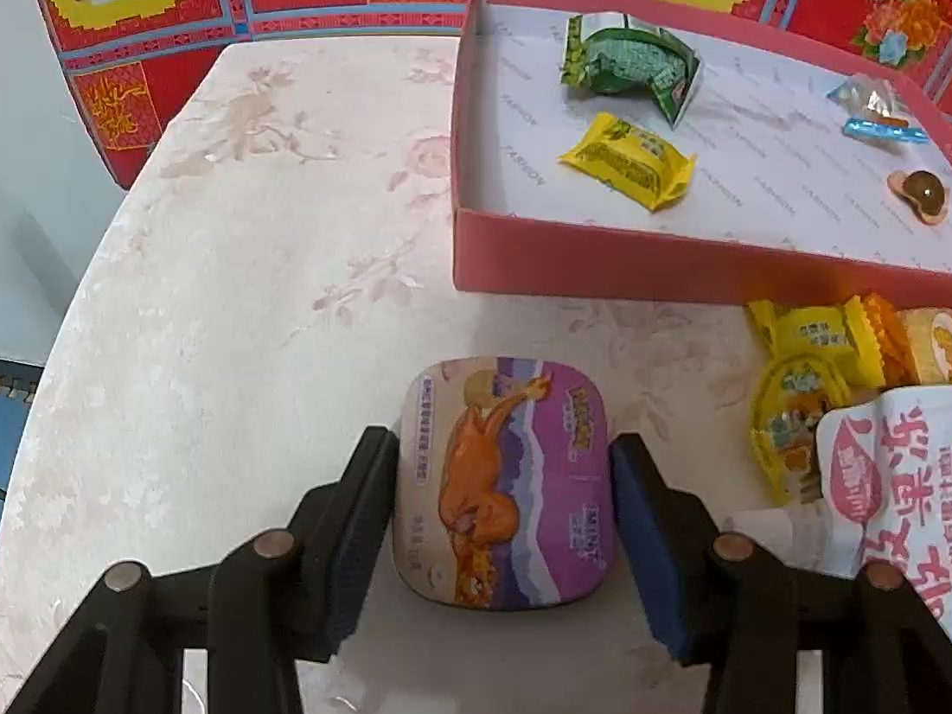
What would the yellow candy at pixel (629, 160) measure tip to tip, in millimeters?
It's 42 millimeters long.
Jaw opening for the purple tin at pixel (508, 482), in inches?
It measures about 1.8 inches.
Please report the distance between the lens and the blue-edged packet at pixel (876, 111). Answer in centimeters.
Depth: 22.4 centimeters.
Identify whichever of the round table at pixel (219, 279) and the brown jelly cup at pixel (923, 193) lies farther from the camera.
The brown jelly cup lies farther out.
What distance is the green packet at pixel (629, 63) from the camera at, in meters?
About 0.198 meters from the camera.
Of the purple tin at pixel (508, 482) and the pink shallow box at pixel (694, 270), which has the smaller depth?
It's the purple tin.
